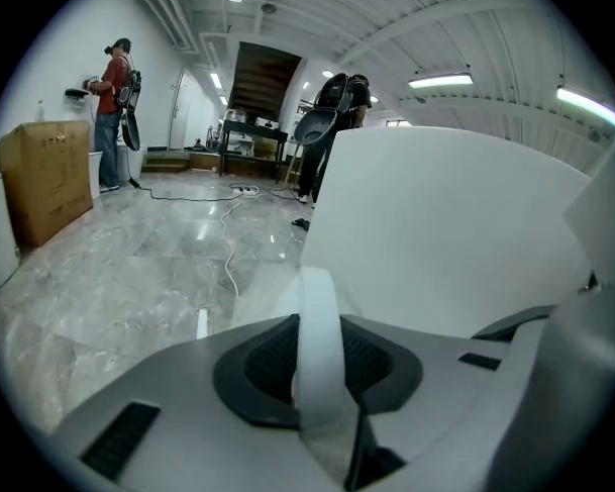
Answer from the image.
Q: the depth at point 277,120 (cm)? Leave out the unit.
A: 288.2
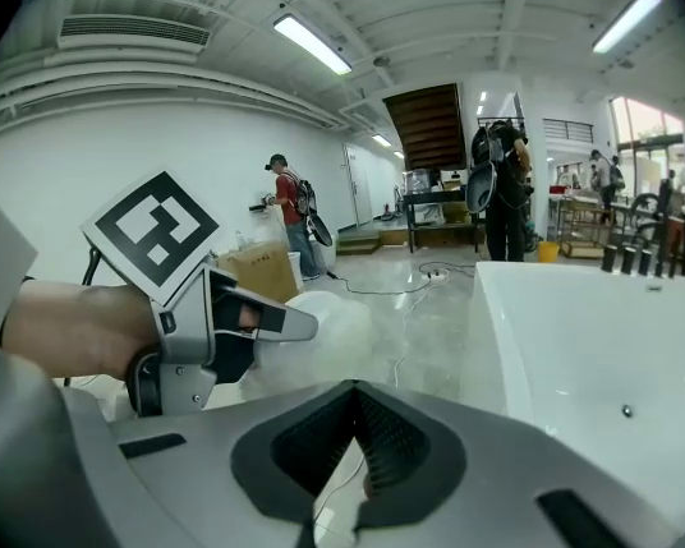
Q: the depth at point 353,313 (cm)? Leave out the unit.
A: 22.2
